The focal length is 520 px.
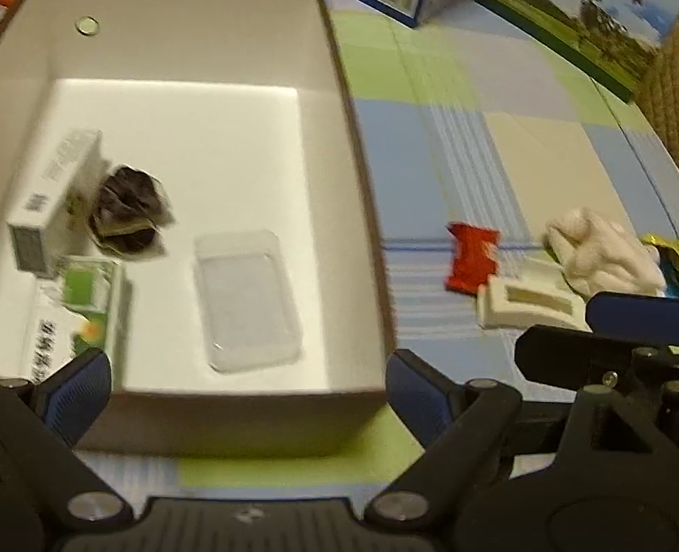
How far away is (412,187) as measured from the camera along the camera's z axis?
0.425 meters

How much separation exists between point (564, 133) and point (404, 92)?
18.9cm

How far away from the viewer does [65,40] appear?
366 mm

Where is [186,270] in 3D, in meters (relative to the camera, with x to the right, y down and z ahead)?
(-0.101, -0.003, 0.335)

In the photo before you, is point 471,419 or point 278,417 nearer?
point 471,419

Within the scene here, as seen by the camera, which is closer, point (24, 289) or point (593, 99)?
point (24, 289)

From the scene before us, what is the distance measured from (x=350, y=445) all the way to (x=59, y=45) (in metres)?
0.391

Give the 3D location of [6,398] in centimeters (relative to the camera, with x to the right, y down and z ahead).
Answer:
(-6.2, 2.5, 8.3)

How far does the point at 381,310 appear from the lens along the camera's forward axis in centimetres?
22.5

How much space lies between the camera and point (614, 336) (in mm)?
201

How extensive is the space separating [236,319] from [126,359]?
73 mm

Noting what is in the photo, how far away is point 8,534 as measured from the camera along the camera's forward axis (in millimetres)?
47

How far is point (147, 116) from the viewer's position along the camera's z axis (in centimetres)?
40.0

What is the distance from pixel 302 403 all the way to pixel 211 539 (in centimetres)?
14.3

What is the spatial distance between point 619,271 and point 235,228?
298 mm

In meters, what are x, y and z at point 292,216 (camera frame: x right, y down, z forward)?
(-0.034, -0.044, 0.377)

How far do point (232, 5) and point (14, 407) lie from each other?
37.9 centimetres

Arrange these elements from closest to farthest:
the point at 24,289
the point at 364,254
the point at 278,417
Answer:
the point at 278,417
the point at 364,254
the point at 24,289

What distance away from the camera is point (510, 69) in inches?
22.35

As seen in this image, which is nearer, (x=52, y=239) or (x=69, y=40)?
(x=52, y=239)

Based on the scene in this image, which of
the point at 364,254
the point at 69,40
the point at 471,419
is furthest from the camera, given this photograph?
the point at 69,40

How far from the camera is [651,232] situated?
47.1cm

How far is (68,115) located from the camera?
1.253 feet
